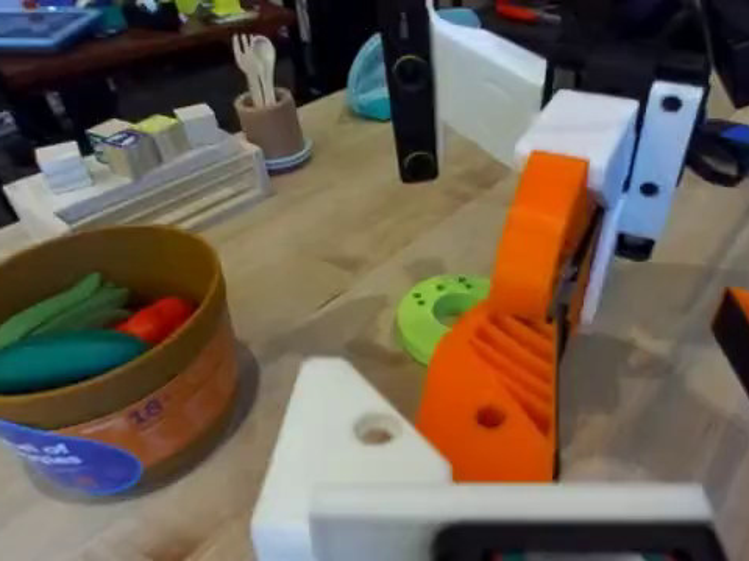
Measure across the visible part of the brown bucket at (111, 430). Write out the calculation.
Actual size ≈ 15.4 cm
Edge pixels: (74, 234), (111, 492)
Size in the image = sqrt((111 - 74)^2 + (492 - 234)^2) = 261 px
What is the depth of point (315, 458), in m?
0.100
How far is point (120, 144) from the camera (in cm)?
47.5
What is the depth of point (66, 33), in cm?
123.2
